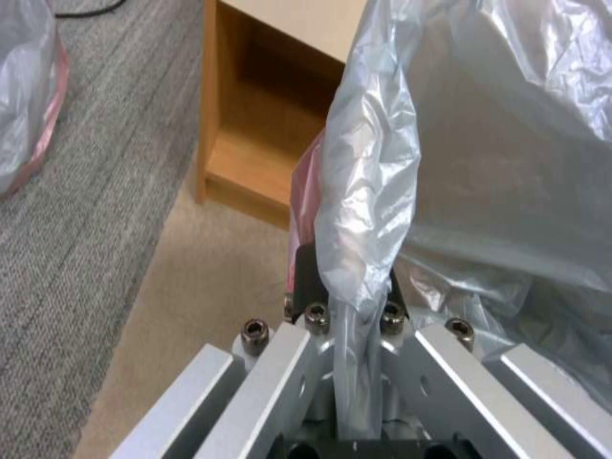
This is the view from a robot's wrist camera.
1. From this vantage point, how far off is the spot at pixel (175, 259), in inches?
18.4 inches
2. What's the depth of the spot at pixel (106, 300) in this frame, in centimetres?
41.8 centimetres
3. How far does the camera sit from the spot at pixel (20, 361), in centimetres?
36.3 centimetres
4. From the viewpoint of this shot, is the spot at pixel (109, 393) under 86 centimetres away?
yep
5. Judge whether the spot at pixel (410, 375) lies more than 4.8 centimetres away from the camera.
yep
